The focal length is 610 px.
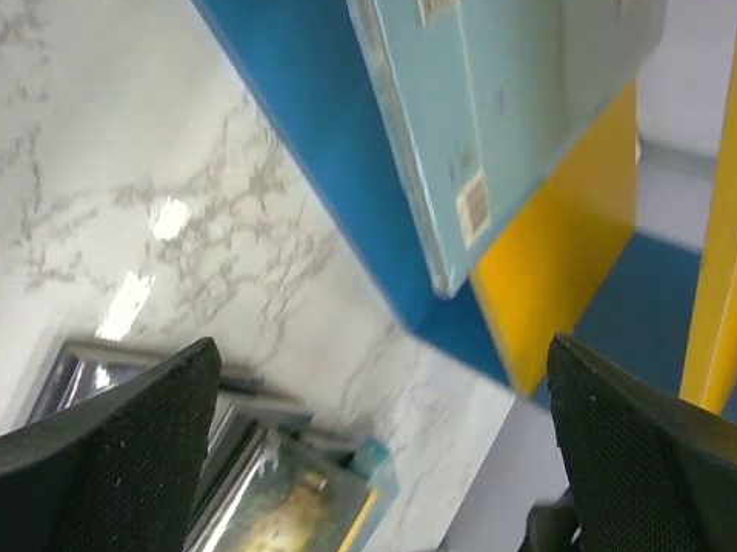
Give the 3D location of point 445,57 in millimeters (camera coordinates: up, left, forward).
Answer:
(73, -26, 200)

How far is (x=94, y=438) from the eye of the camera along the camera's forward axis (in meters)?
0.09

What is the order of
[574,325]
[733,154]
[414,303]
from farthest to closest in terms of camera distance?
[414,303] > [574,325] > [733,154]

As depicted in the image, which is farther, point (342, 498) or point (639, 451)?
point (342, 498)

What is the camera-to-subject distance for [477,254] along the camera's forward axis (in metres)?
0.28

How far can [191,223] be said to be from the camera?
1.210 ft

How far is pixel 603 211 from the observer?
483 millimetres

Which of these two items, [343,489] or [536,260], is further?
[343,489]

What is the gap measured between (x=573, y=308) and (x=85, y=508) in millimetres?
487

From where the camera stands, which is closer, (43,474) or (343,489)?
(43,474)

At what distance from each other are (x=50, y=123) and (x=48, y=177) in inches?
1.04

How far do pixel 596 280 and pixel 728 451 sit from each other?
1.613ft

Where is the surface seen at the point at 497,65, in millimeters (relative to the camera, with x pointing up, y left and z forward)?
(79, -49, 223)

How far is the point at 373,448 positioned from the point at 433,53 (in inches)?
17.41

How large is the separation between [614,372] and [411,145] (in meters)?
0.12

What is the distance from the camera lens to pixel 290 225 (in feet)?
1.41

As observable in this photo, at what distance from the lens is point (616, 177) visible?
1.562 ft

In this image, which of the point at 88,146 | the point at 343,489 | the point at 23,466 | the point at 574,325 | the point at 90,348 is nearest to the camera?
the point at 23,466

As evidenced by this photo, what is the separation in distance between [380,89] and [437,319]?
421 millimetres

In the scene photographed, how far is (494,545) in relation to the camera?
3.072 feet

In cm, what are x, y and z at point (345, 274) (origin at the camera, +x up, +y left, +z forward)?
(0.1, 1.9, 49.9)

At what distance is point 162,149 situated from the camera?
33.5 cm

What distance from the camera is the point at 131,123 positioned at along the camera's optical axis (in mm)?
316
